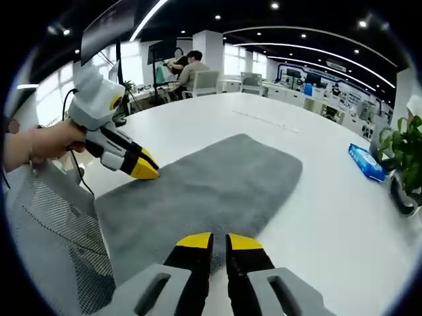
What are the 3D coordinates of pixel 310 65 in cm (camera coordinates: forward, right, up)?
(384.2, 419.6, 456.9)

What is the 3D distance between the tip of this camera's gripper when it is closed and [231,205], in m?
0.048

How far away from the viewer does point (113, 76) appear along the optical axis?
0.505 m

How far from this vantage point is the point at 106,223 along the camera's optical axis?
137 mm

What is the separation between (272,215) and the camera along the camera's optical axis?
0.563ft

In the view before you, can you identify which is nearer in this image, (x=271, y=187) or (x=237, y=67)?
(x=271, y=187)

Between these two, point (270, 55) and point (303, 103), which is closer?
point (303, 103)

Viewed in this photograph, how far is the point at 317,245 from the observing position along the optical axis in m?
0.129

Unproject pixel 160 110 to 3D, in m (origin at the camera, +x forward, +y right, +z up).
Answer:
(0.633, -0.295, 0.293)

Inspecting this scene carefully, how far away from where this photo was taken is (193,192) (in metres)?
0.191

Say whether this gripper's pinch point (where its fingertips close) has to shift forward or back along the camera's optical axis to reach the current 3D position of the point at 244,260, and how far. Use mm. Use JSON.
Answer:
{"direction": "back", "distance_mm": 61}

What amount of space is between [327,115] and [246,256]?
18.582ft

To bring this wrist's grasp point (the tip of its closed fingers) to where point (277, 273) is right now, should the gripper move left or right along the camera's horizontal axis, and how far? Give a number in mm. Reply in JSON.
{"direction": "right", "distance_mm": 19}

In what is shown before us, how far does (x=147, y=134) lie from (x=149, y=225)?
13.04 inches

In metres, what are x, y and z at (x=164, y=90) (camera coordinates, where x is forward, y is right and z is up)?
(1.697, -0.773, 1.114)

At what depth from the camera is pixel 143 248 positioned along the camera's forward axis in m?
0.120

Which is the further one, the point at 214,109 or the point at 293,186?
the point at 214,109

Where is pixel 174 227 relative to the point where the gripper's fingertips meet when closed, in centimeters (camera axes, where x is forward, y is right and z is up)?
(1.8, -6.1, -1.5)

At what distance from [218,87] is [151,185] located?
2.120 metres

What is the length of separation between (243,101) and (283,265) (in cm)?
86.3

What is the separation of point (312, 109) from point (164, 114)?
3.413 metres

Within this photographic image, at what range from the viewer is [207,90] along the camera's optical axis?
179.8cm

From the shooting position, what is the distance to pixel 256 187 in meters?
0.201

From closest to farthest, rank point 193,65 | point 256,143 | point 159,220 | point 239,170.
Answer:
point 159,220 → point 239,170 → point 256,143 → point 193,65

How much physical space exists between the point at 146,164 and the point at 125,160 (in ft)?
0.114

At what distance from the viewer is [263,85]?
7.815 ft

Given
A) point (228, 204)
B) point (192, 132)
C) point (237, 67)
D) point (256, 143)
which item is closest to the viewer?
point (228, 204)
